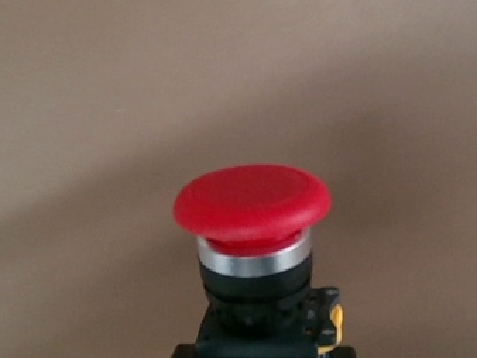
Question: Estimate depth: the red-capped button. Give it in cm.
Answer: approx. 13.8cm

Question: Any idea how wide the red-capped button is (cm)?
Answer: approx. 4.0cm

